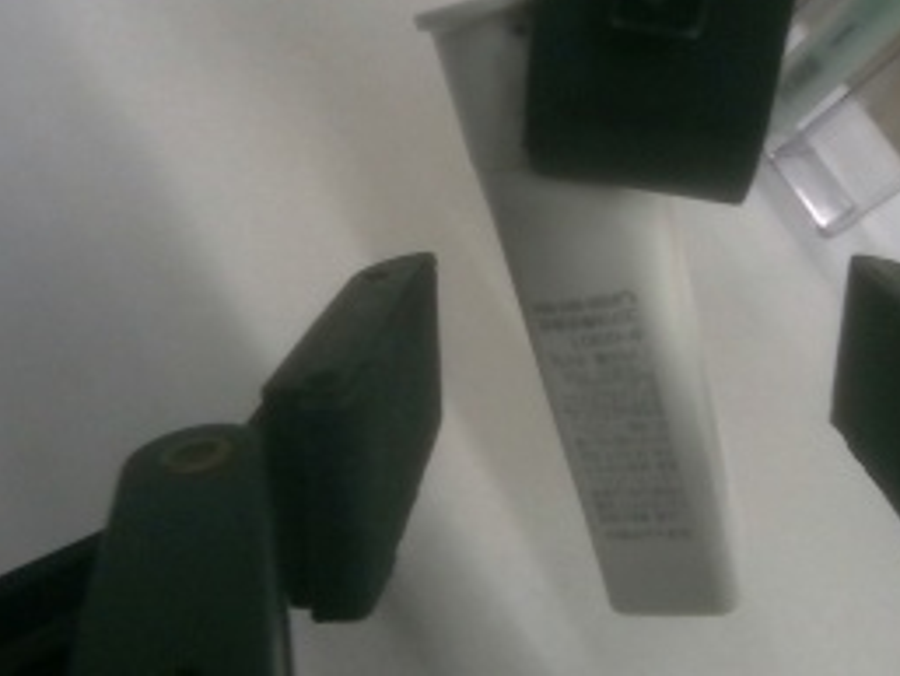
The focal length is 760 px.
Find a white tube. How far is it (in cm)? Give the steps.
Location: (590, 239)
Edges: (531, 328), (684, 277)
Apparent size = sqrt((684 - 531)^2 + (328 - 277)^2) = 161 px
Real size ≈ 1.9 cm
Distance = focal length * real size / apparent size = 760 * 1.9 / 161 = 9.0 cm
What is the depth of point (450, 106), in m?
0.214
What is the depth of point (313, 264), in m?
0.156
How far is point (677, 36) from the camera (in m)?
0.066
